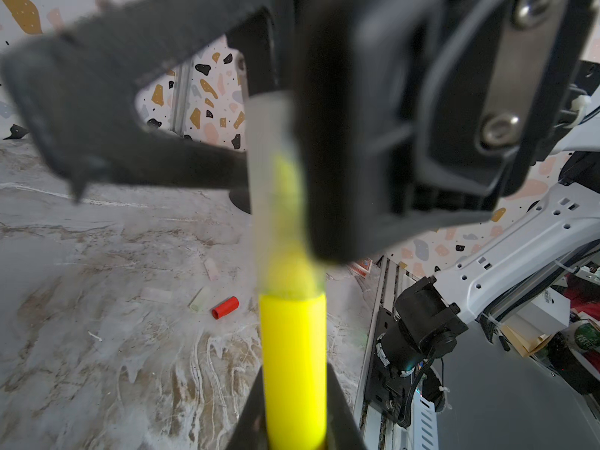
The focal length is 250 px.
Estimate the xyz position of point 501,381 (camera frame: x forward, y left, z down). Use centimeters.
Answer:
(50.7, -41.6, 30.3)

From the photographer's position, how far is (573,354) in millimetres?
610

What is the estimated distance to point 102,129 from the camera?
0.042m

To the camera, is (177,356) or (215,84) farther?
(215,84)

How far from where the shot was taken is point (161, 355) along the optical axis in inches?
11.53

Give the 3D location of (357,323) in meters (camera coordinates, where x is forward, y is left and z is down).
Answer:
(0.464, -0.107, 0.173)

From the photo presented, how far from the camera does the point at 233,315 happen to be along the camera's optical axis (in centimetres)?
37.1

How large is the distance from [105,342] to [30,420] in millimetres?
76

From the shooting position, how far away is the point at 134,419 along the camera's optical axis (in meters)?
0.240

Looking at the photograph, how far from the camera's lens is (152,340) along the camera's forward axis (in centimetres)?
30.1

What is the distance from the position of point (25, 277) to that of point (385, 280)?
62.8 cm

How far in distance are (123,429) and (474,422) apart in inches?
19.70

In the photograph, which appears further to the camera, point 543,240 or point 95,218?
point 95,218

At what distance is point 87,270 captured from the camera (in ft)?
1.097

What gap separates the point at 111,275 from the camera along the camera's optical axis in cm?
34.2

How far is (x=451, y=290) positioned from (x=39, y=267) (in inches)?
21.00

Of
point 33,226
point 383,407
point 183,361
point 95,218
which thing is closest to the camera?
point 383,407
